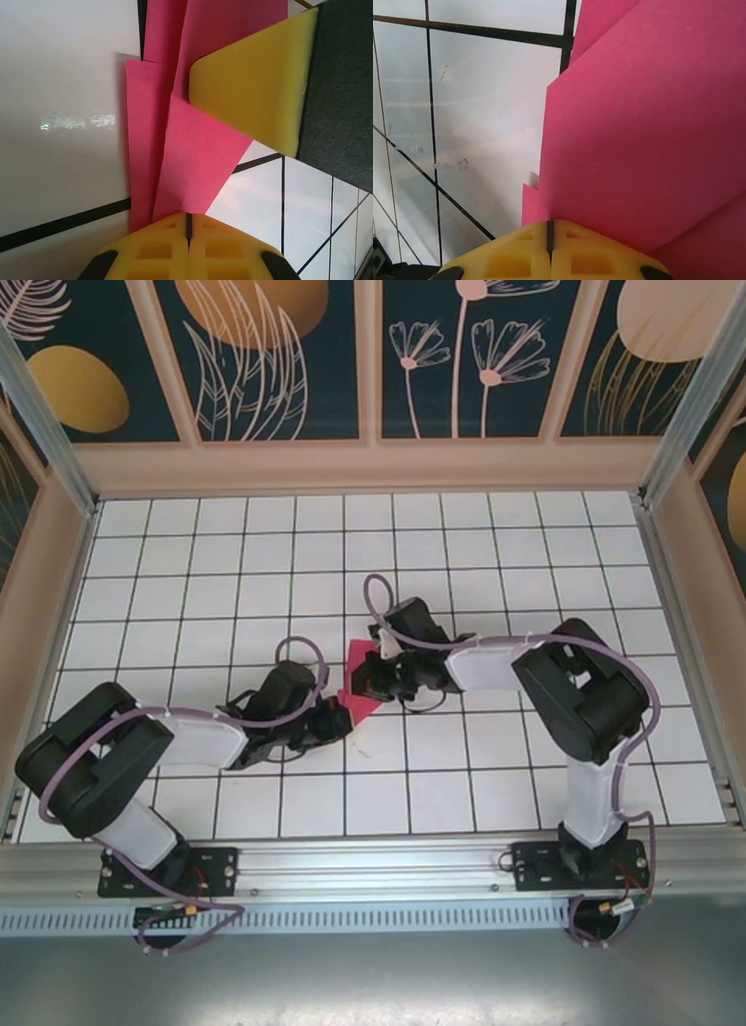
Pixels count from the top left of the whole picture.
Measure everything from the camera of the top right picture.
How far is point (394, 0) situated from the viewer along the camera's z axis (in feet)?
0.557

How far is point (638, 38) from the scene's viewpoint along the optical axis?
0.217 feet

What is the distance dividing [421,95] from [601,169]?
0.137 metres

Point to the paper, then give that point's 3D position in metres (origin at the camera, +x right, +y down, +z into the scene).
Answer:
(659, 116), at (0.023, -0.005, 0.066)

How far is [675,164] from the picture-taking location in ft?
0.217

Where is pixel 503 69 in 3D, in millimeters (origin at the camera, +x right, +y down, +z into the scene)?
(-22, -28, 110)

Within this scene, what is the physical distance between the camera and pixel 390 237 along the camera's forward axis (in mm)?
312

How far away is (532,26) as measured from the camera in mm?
95

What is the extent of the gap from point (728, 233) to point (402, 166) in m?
0.234

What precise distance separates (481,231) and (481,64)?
0.089 m

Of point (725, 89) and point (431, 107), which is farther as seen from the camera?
point (431, 107)

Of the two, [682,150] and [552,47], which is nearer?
[682,150]

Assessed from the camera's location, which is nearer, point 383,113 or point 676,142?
point 676,142

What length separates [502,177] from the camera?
127 millimetres

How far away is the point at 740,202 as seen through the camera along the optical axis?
0.201 feet

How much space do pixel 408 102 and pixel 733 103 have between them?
0.627 feet

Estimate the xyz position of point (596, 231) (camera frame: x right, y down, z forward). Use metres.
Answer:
(0.011, 0.026, 0.083)

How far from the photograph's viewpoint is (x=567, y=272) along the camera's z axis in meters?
0.062
